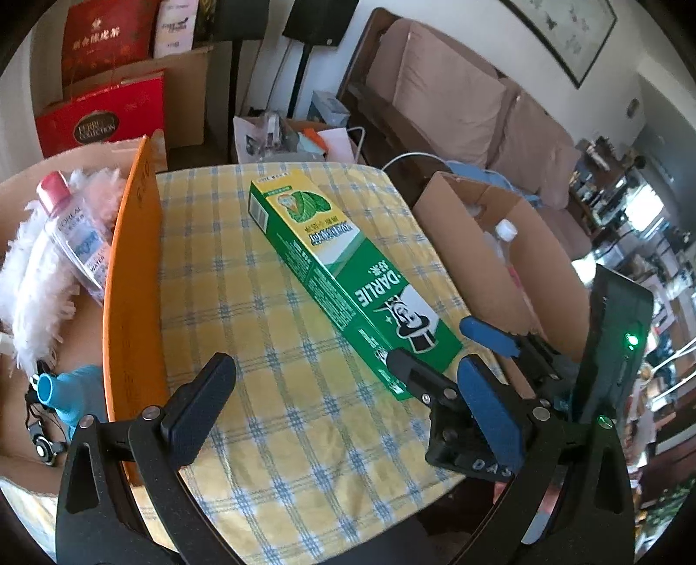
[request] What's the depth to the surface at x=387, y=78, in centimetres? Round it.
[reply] approximately 73 cm
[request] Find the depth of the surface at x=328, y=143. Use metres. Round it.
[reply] approximately 0.69 m
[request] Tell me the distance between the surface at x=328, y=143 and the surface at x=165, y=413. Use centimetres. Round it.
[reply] approximately 76 cm
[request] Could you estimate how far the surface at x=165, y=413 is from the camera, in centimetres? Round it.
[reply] approximately 6 cm
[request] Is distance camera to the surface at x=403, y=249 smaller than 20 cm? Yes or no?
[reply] no
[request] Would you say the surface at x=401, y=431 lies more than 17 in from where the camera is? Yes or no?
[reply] no
